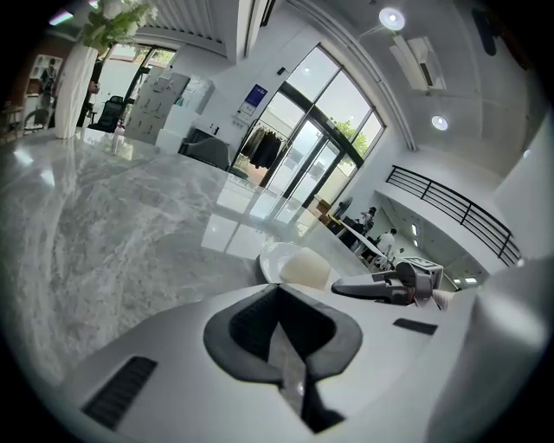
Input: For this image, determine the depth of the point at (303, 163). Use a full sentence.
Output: Seen from the camera, the point at (303, 163) lies at a depth of 357.4 centimetres.
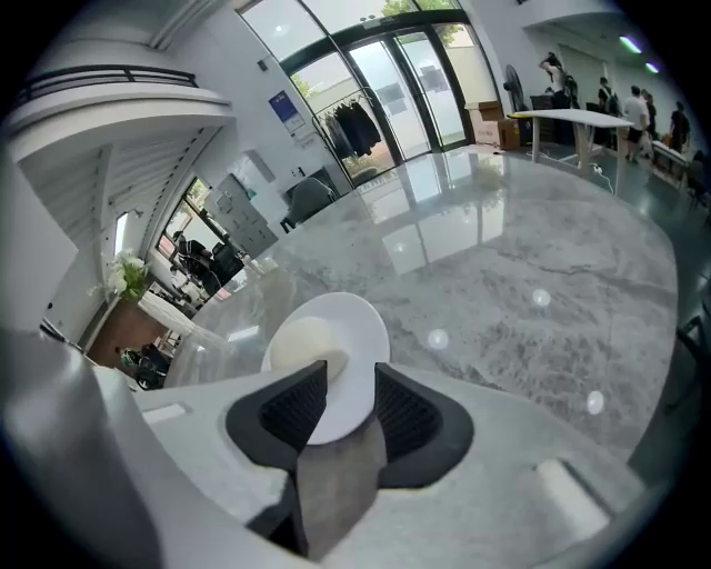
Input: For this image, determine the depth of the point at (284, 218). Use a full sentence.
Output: Seen from the camera, the point at (284, 218) lies at a depth of 138.2 centimetres.
